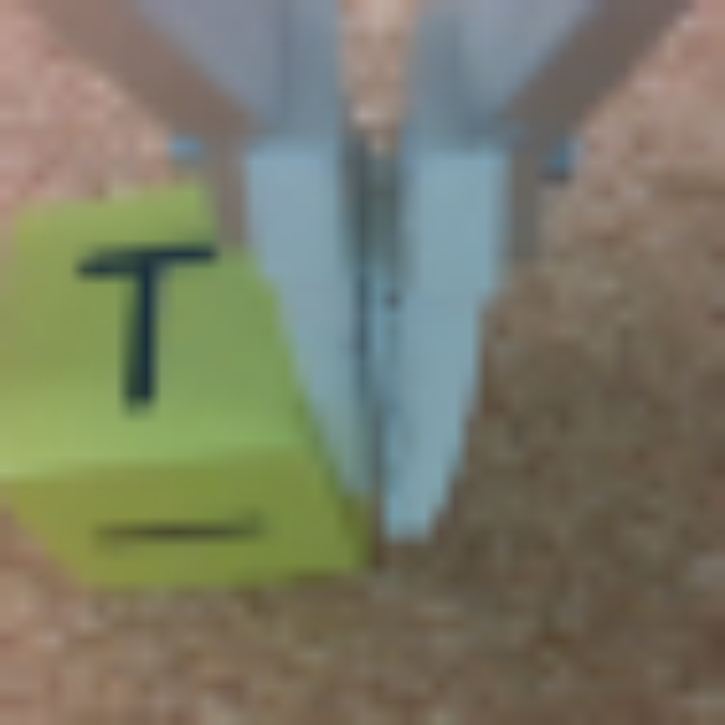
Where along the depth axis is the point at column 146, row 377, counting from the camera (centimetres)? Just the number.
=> 25.1
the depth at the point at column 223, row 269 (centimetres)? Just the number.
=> 25.6
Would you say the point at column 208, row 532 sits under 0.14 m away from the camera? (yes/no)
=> No
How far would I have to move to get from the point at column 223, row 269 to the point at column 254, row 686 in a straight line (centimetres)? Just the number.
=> 8.6
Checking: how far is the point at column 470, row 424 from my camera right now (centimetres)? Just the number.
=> 20.1
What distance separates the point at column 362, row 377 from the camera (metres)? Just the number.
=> 0.235
